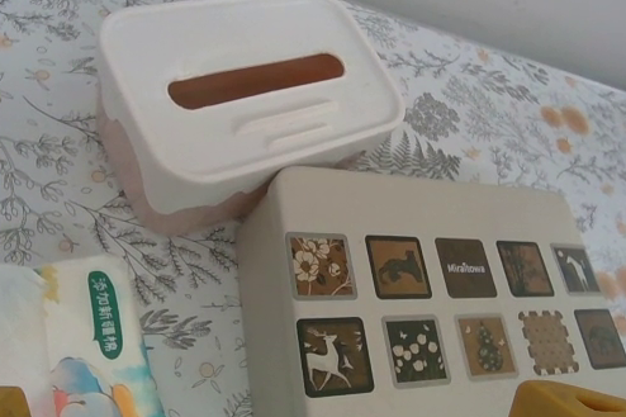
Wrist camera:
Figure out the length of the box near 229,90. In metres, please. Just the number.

0.200

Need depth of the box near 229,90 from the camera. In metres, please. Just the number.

0.304

